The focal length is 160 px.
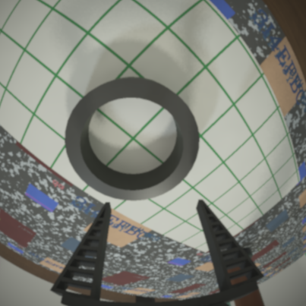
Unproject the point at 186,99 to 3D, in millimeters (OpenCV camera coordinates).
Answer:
(27, -42, 126)

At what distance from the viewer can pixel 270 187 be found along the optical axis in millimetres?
191

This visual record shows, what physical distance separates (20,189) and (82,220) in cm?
9.3

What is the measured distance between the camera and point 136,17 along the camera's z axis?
0.297 ft

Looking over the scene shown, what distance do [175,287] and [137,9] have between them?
608mm

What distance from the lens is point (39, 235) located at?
0.210 metres

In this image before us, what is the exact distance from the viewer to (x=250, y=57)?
109 millimetres

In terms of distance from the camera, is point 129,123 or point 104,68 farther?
point 129,123

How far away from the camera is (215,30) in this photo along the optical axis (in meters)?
0.098

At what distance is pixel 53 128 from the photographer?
0.414ft

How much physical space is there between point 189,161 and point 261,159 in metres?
0.106

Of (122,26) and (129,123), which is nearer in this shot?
(122,26)

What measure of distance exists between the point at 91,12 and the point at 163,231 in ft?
0.836

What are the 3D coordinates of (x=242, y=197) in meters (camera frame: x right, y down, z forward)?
(0.120, 0.060, 0.192)

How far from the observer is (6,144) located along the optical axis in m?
0.128

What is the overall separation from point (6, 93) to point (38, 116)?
0.045 m

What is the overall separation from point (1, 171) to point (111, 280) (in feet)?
1.179

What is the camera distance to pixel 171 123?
134 mm

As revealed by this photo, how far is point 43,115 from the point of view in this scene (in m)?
0.119

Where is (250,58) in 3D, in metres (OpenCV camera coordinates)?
(0.087, -0.081, 0.110)
